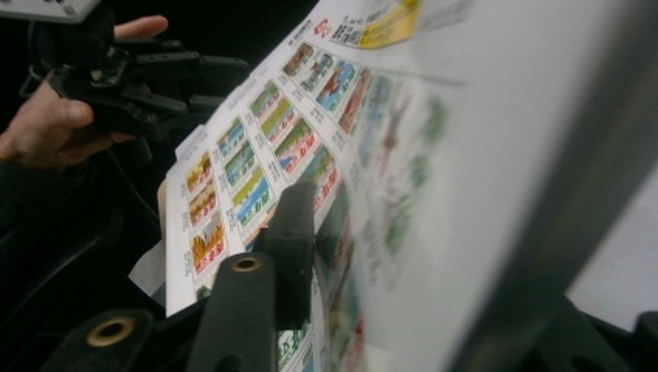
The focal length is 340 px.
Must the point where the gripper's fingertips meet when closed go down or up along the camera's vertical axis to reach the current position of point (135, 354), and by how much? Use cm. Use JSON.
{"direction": "down", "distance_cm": 1.9}

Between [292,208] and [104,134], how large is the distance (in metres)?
0.27

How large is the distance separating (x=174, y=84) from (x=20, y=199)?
163 mm

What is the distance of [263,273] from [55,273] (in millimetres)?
354

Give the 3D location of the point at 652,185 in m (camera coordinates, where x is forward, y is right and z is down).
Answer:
(0.131, 0.127, 0.000)

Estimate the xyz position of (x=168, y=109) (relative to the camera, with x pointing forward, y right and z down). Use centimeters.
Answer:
(24.3, -11.6, -5.6)

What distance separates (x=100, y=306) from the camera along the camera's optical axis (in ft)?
1.23

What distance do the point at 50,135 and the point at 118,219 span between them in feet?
0.42

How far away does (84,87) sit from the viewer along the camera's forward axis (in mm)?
236

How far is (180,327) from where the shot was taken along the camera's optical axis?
62mm

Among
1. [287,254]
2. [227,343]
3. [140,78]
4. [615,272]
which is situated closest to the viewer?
[227,343]

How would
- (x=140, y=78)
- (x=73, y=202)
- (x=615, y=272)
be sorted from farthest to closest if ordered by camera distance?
1. (x=73, y=202)
2. (x=140, y=78)
3. (x=615, y=272)

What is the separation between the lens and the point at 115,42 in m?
0.27

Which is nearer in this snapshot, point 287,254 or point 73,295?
point 287,254

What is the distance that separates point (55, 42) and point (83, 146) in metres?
0.09

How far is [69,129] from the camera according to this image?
0.25m

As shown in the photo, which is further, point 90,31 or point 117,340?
point 90,31

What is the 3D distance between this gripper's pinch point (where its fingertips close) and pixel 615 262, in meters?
0.10

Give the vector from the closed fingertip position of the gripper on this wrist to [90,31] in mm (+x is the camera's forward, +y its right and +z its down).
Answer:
(115, -170, -112)

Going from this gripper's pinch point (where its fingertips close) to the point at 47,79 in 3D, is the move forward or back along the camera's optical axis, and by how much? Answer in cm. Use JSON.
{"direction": "forward", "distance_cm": 12.0}

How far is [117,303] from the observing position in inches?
15.21

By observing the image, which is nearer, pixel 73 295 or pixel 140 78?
pixel 140 78

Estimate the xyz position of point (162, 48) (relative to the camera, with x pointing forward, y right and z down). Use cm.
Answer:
(28.3, -14.0, -11.6)

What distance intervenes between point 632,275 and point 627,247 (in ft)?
0.04

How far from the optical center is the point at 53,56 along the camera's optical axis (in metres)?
0.22

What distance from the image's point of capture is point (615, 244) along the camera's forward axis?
127 millimetres

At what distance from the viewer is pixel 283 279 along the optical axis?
0.08m
